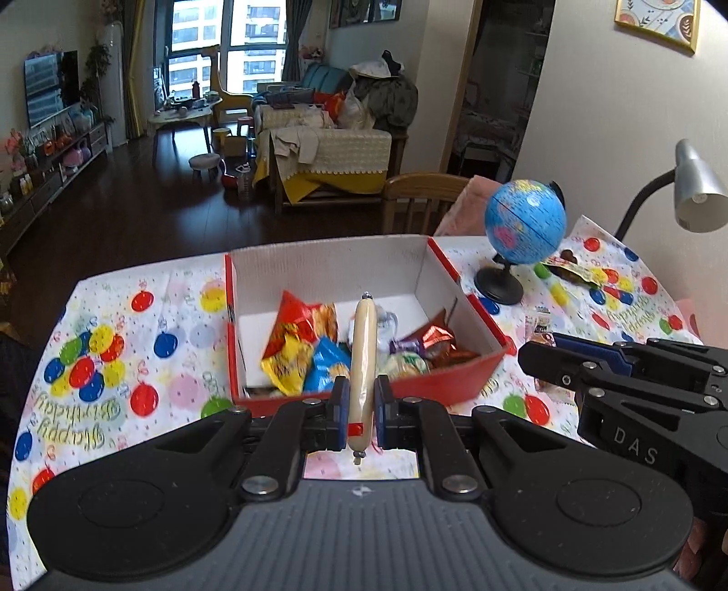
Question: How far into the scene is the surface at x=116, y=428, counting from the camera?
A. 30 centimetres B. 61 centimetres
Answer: A

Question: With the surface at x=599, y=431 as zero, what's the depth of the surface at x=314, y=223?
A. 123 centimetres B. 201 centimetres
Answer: B

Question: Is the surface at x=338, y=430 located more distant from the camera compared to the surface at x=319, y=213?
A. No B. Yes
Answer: A

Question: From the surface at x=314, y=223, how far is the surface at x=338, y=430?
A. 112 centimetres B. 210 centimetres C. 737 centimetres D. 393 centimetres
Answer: B

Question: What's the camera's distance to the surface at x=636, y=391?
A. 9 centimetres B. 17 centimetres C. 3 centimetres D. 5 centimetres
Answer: A

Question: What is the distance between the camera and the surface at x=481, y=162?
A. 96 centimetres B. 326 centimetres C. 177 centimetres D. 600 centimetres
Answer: B

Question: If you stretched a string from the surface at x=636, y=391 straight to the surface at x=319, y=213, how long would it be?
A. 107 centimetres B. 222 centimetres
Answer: B

